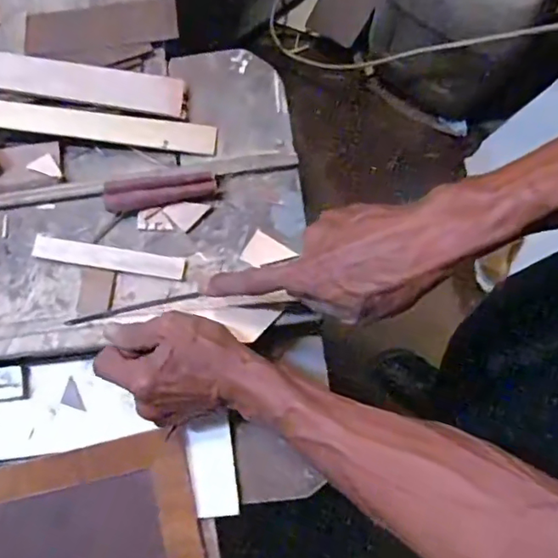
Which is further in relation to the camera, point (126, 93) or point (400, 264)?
point (126, 93)

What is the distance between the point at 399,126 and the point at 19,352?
1.103 m

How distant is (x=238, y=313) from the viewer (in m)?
0.437

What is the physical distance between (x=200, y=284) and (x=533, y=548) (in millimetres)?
294

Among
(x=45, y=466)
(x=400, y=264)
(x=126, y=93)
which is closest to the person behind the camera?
(x=400, y=264)

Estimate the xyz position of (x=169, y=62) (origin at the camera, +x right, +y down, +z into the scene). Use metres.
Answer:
(-0.110, -0.215, 0.534)

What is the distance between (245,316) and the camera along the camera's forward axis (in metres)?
0.437

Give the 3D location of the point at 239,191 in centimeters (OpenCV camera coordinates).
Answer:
(-3.7, -7.9, 49.3)

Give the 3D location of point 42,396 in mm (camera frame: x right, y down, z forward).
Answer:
(-207, 102, 456)

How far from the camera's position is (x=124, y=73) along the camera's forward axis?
51.7cm

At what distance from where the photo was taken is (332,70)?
1.275 meters

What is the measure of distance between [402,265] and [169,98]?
11.72 inches

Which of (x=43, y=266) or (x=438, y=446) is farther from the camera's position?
(x=43, y=266)

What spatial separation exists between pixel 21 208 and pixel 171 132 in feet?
0.513

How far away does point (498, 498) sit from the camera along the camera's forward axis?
0.295 m

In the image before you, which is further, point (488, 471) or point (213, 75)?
point (213, 75)

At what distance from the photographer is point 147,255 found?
1.537 feet

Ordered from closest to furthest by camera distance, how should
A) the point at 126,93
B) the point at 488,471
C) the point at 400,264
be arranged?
the point at 488,471, the point at 400,264, the point at 126,93

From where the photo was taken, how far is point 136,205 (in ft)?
1.549

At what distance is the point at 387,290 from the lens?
351 millimetres

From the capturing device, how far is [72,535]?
42.7 cm

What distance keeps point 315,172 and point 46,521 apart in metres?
1.136

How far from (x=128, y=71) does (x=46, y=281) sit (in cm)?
21.8
